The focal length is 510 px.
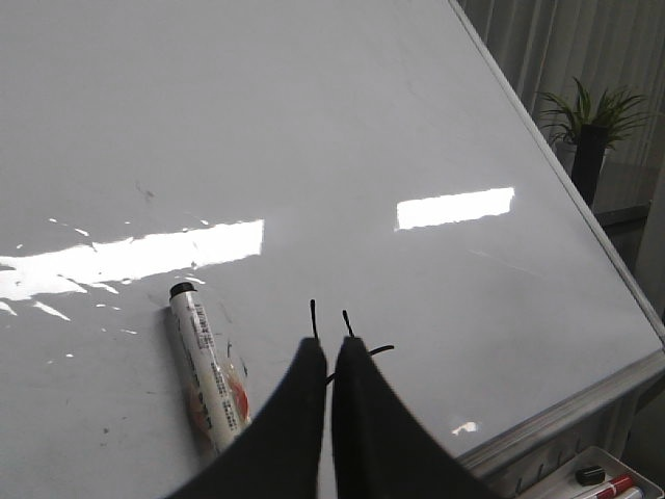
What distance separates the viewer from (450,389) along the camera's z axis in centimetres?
36.8

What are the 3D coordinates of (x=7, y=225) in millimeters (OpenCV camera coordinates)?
(-172, -2, 274)

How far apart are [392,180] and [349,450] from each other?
0.378m

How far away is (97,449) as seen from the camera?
0.803 ft

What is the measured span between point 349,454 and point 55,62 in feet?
1.126

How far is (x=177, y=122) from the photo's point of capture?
0.360 metres

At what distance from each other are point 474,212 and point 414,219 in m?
0.080

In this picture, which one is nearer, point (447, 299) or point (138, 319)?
point (138, 319)

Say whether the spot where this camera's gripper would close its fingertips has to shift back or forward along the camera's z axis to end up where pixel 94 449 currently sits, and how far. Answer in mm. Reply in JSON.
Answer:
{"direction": "forward", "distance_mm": 128}

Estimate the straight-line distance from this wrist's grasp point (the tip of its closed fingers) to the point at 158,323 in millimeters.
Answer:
198

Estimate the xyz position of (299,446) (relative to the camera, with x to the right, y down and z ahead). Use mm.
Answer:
(-5, 31, 72)

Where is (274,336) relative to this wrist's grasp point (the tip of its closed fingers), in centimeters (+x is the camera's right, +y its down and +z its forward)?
(-3.6, 3.4, 20.4)

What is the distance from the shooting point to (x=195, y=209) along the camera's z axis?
0.335 meters

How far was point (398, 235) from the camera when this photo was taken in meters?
0.419

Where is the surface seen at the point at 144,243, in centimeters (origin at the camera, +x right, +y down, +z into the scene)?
(-11.2, 0.9, 30.7)

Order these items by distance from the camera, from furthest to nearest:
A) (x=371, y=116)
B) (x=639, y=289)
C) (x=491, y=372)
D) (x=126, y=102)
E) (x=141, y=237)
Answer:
(x=639, y=289) → (x=371, y=116) → (x=491, y=372) → (x=126, y=102) → (x=141, y=237)

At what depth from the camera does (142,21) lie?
38.8 cm

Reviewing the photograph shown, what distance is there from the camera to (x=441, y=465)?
0.069 meters

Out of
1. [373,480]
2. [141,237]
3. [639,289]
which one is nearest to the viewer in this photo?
[373,480]

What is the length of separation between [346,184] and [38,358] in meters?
0.246

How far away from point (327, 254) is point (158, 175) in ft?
0.419

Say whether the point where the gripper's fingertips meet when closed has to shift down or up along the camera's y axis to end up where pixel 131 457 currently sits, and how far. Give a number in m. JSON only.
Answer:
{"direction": "down", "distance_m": 0.078}

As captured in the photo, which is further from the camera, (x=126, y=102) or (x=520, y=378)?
(x=520, y=378)

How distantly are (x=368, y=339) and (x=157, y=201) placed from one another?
16.7 centimetres

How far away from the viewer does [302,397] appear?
86mm

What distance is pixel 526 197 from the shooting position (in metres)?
0.541

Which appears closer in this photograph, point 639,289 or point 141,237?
point 141,237
